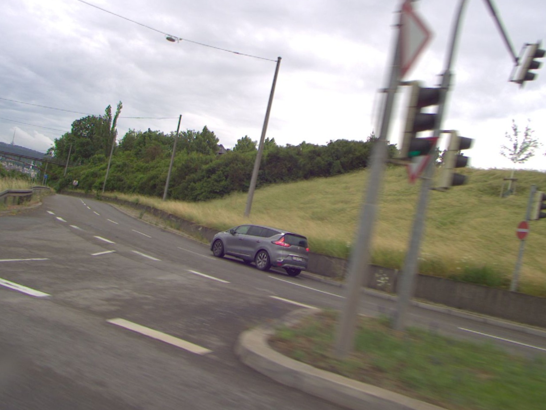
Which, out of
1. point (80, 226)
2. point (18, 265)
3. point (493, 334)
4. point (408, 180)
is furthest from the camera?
point (80, 226)

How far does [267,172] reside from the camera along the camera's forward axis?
45481 millimetres

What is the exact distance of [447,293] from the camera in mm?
14528

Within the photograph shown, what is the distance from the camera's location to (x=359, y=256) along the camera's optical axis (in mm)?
4863

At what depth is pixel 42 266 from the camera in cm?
869

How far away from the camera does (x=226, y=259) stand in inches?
708

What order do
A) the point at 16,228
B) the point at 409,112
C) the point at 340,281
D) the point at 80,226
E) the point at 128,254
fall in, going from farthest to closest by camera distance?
the point at 80,226
the point at 340,281
the point at 16,228
the point at 128,254
the point at 409,112

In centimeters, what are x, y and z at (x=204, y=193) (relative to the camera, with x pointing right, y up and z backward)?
(-743, 120, -4713)

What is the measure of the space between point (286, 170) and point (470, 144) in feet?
129

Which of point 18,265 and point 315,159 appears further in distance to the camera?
point 315,159

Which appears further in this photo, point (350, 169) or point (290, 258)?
point (350, 169)

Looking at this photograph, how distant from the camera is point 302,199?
1264 inches

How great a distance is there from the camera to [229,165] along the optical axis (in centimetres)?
4749

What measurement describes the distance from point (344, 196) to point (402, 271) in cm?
1506

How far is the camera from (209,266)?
13.3m

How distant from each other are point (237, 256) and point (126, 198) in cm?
5003

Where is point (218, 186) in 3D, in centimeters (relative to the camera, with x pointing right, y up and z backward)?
(-565, 182, -4561)

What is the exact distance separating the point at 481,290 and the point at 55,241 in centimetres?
1305

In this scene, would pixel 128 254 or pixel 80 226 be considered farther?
pixel 80 226

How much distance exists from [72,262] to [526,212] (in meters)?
19.8

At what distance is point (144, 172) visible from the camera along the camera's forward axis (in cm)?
7505

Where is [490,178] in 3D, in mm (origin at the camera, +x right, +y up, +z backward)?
(14103, 1654, -29097)

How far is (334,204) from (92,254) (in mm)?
20779
